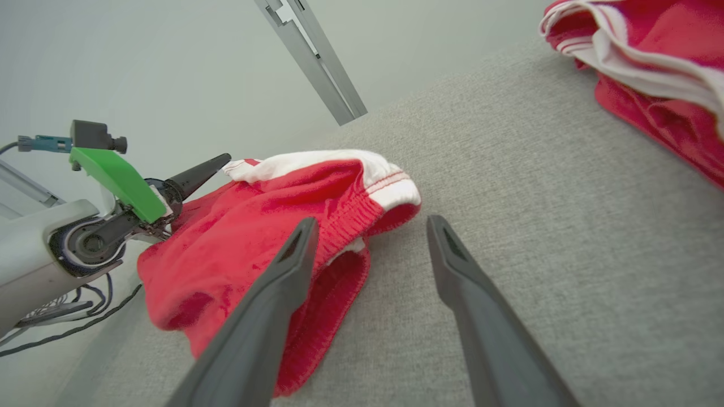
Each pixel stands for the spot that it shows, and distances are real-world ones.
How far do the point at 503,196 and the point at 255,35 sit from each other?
0.57m

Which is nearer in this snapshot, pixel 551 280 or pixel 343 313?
pixel 551 280

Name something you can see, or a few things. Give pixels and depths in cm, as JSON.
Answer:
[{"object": "waistband", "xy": [362, 192], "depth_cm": 12.5}]

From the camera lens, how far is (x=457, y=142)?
0.18 m

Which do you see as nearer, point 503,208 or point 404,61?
point 503,208

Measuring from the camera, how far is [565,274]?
102 millimetres

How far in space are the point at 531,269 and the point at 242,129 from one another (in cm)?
69.5

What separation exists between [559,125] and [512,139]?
2.5 centimetres

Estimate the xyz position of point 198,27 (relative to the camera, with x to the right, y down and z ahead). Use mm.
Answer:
(-311, -335, 522)

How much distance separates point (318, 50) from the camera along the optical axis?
1.780 feet

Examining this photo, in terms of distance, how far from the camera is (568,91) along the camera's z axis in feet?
0.54

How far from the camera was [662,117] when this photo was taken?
112 mm

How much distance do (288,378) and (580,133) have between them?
18.4cm

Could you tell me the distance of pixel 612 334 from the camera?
85mm

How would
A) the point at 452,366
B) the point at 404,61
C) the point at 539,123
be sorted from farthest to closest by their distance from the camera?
the point at 404,61, the point at 539,123, the point at 452,366

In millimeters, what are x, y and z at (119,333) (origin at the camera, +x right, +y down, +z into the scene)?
(-217, 118, 242)

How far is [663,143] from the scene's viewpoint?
0.369ft

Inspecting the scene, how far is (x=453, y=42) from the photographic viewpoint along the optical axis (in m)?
0.51
